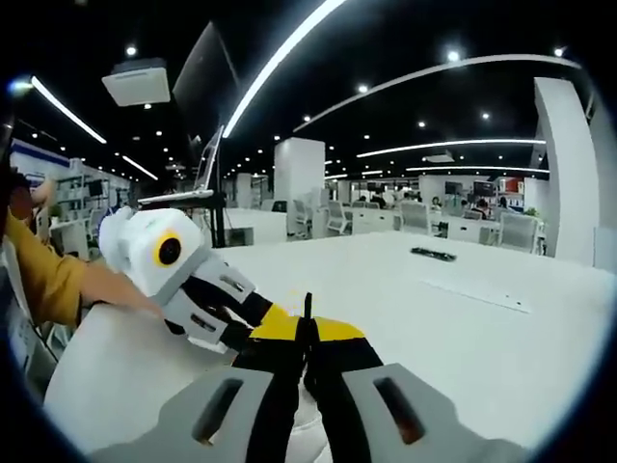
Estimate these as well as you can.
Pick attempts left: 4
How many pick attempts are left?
4 pick attempts

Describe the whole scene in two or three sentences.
The view looks across a mostly clear white table, with grey and black gripper fingers with yellow parts in the foreground and a small dark object lying further back. On the left are a person's arm in a yellow sleeve, a white device and a laptop on a raised stand. Behind them is an open office with desks, chairs, white pillars and a dark ceiling with bright strip lights.

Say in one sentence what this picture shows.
A gripper is held over a white table in a large open office, with a person's arm and a white device on the left.

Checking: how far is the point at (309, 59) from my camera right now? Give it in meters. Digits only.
2.05

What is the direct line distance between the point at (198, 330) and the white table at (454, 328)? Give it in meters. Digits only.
0.29

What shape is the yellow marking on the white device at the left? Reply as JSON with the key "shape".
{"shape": "ring"}

